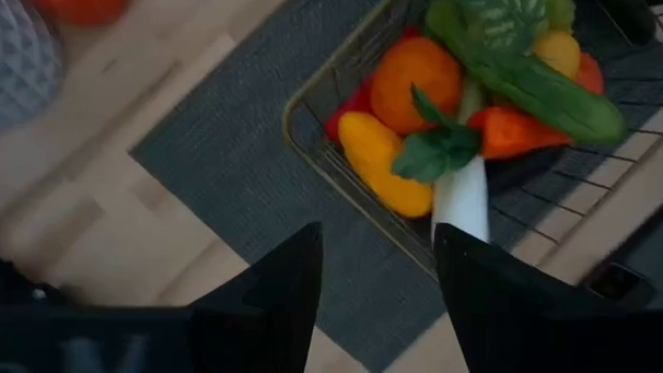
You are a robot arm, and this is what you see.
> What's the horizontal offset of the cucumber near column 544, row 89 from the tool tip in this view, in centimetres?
11.9cm to the right
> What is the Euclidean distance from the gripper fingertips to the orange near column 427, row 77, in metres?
~0.188m
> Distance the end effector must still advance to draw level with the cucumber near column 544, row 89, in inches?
~5.7in
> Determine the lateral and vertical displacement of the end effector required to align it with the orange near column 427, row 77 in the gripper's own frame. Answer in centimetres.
4.7cm to the right, 3.7cm up
